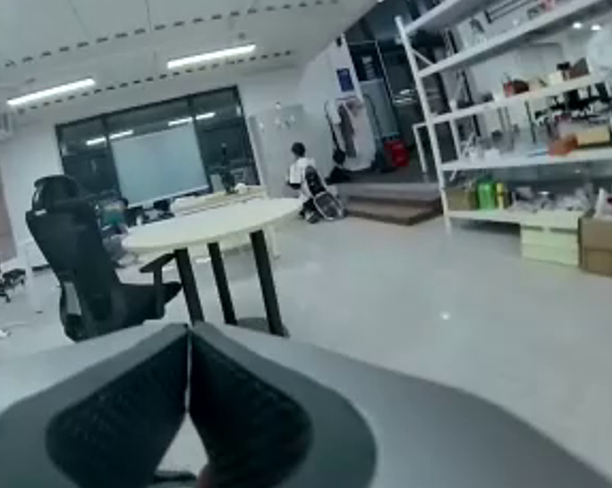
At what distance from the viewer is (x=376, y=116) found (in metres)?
6.252

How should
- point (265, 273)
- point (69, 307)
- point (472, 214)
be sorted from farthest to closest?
point (472, 214) → point (265, 273) → point (69, 307)

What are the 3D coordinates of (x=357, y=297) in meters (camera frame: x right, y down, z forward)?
(0.336, 0.348, 2.225)

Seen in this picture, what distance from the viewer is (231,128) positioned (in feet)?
16.165

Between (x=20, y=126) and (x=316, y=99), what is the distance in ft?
17.123

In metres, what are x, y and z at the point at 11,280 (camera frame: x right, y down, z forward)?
(-4.146, 0.801, 3.419)

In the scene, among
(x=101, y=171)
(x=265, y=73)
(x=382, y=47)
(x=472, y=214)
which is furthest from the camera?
(x=382, y=47)

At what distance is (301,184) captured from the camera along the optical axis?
4.533 meters

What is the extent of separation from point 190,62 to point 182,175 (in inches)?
70.99

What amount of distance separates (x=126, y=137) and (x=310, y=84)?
337.4 cm

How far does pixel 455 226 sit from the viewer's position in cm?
307.8

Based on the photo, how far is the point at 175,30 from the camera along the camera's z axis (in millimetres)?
2991

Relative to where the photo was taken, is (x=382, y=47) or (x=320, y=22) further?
(x=382, y=47)

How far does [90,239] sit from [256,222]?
72.0cm

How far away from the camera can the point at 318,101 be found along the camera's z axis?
5476 millimetres

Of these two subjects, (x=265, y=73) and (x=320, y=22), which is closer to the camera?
(x=320, y=22)

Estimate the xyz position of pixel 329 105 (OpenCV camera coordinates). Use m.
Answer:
(0.524, -2.439, 5.555)

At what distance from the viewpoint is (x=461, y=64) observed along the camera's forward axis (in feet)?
8.218

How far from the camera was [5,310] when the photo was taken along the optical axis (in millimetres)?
2602

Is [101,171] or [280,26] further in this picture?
[101,171]

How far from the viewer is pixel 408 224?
3513mm

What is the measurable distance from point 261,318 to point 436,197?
261.3cm

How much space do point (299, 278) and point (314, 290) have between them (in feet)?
1.081
